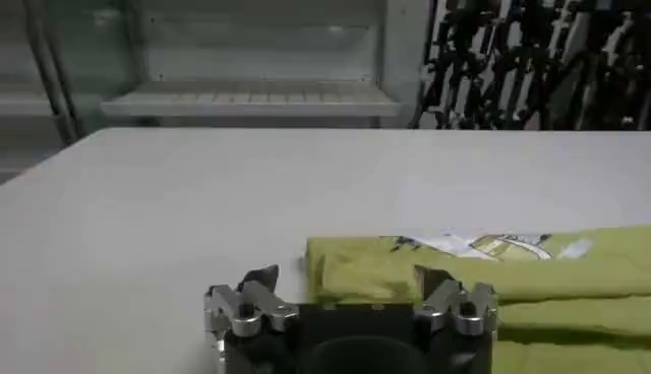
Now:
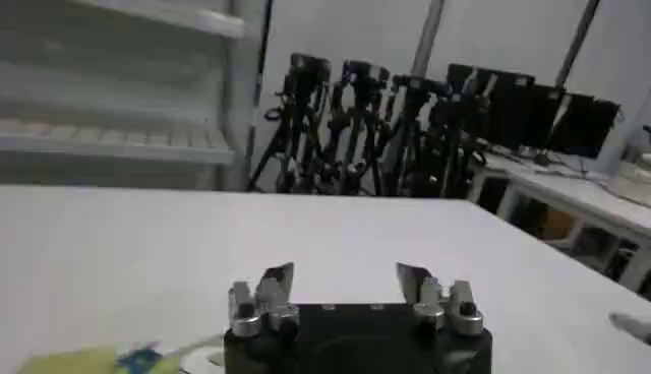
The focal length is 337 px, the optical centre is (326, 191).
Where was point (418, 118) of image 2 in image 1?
[605, 48]
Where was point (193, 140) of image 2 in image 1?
[358, 98]
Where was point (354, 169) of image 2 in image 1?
[517, 116]
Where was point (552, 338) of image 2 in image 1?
out of view
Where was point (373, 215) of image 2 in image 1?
[584, 147]
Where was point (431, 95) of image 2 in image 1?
[626, 15]
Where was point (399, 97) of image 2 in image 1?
[575, 26]
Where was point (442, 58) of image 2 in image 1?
out of view
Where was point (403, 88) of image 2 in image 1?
[582, 15]
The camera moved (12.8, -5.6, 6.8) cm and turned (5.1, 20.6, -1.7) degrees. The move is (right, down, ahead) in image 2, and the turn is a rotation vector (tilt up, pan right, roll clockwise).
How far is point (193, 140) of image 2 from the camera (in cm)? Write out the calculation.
Match in image 1: (358, 98)
Lens distortion: small
With the camera's turn undone = (358, 98) rotated by (-5.1, -20.6, 1.7) degrees = (238, 127)
Parallax in x = 238 - 193 = 45 px
Pixels from centre = 238 - 326 = -88 px
Depth = (focal length · move right - pixels from centre · move ahead) / parallax = (337 · 12.8 - (-88) · 6.8) / 45 = (4313.6 - (-598.4)) / 45 = 4912 / 45 = 109.2 cm
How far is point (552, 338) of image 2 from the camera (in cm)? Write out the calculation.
Match in image 1: out of view, so can't triangulate
Estimated depth ≈ 39.8 cm
